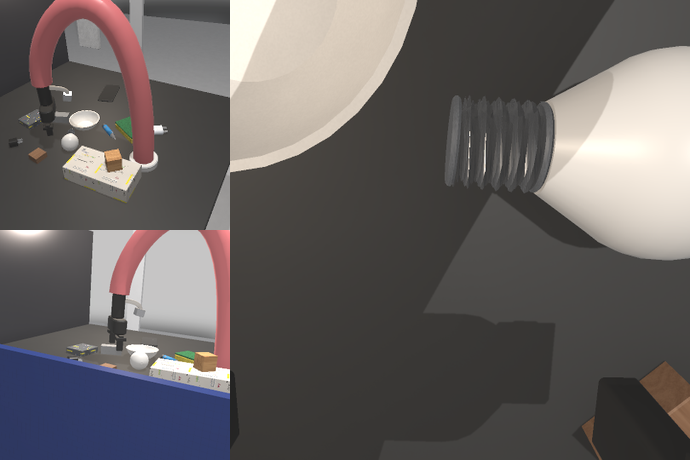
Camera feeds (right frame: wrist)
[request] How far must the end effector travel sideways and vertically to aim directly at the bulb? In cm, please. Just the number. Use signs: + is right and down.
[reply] (4.6, -6.3)
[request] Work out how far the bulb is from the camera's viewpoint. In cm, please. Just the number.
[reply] 10.4
